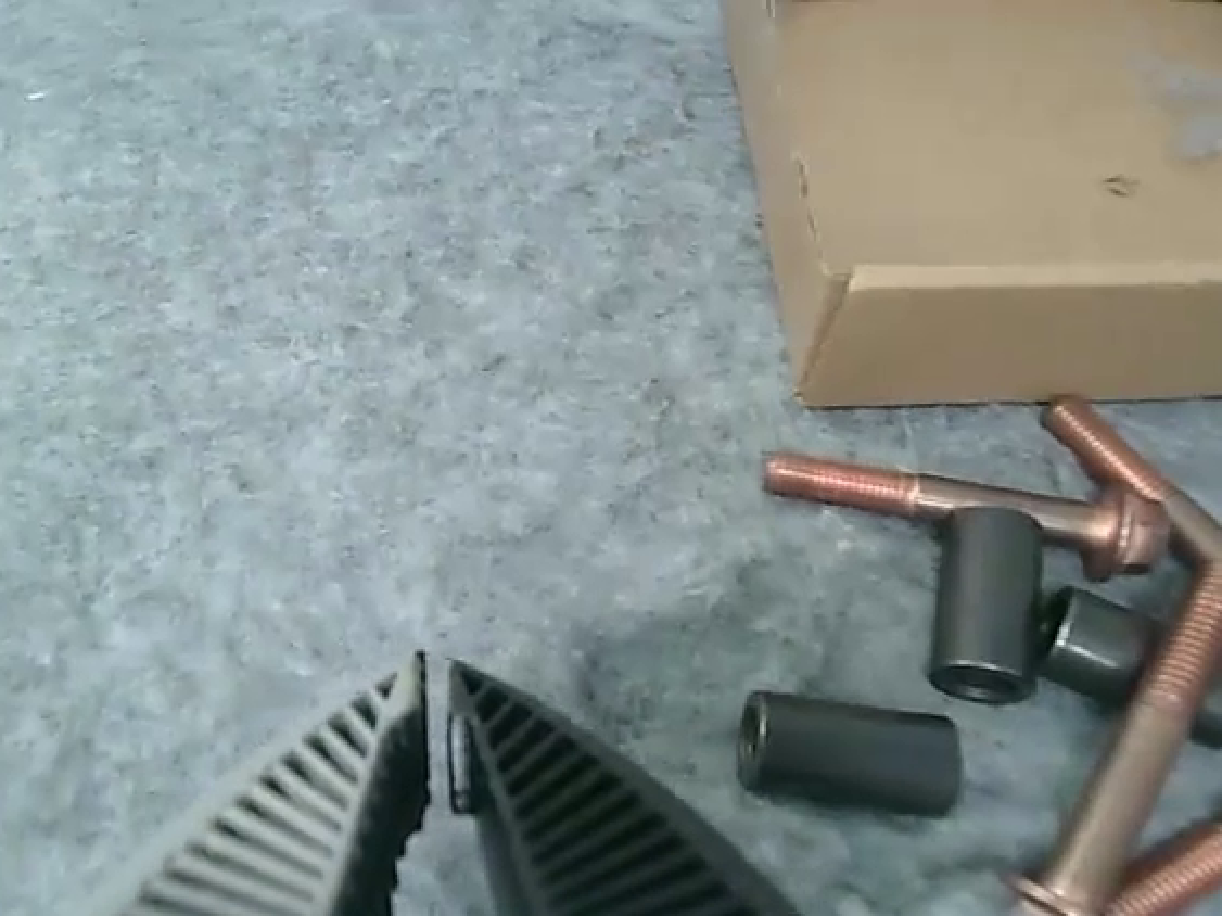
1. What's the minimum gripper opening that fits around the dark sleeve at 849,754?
I'd say 1.6 centimeters.
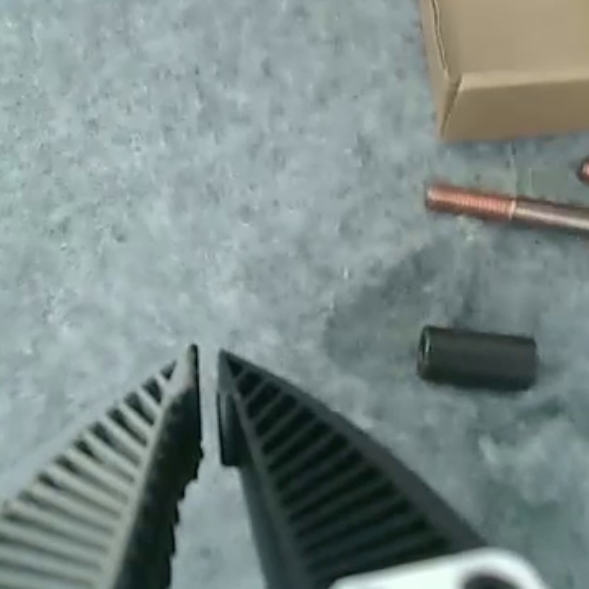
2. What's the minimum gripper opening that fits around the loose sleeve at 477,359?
I'd say 1.7 centimeters.
